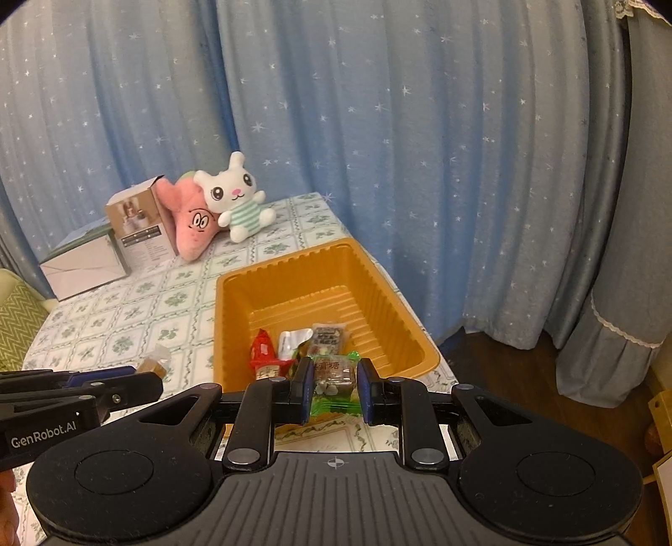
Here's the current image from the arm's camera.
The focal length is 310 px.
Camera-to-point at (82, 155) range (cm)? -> 75.0 centimetres
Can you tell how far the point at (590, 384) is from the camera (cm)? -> 87.3 centimetres
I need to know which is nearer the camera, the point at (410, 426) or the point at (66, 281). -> the point at (410, 426)
